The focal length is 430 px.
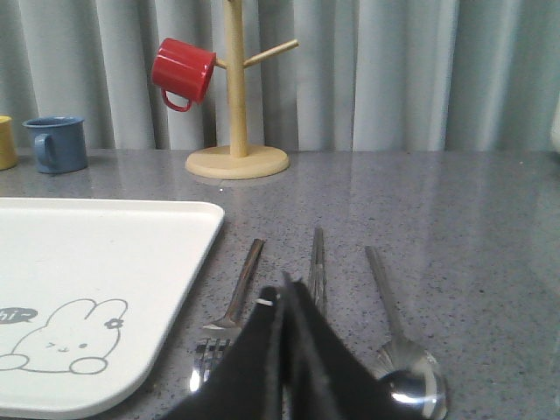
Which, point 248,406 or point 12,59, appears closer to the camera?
point 248,406

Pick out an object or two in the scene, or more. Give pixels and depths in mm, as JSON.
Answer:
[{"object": "chopsticks", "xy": [317, 263], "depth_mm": 349}]

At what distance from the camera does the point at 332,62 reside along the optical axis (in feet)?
2.257

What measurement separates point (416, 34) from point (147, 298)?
56.9 centimetres

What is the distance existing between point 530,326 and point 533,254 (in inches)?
4.41

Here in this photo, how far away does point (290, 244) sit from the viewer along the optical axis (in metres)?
0.386

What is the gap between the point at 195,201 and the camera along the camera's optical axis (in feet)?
1.630

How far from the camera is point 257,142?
71.9cm

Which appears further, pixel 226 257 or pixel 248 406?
pixel 226 257

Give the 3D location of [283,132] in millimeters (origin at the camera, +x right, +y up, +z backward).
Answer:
(10, 115, -737)

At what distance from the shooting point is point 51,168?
23.71 inches

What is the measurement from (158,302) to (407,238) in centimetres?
22.5

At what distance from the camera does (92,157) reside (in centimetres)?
68.6

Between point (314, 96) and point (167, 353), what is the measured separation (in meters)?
0.526

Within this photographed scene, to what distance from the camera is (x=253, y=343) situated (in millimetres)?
83

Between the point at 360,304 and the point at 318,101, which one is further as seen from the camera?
the point at 318,101

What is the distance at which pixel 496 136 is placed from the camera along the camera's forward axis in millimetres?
704

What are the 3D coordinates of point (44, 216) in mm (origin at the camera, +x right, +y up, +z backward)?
(-243, -17, -453)
